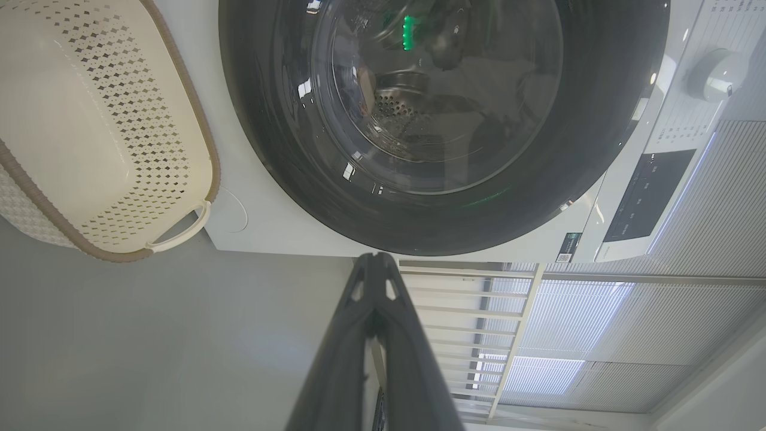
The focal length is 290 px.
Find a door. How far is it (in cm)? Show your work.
Location: (269, 149)
Endpoints: (243, 128), (633, 128)
Apparent span = 633 - 243 = 390 px
True span ~ 45.8 cm
Depth = focal length * true span / apparent span = 290 * 45.8 / 390 = 34.1 cm
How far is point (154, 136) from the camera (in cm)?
41.5
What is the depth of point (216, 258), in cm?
60.9
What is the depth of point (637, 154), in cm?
36.8
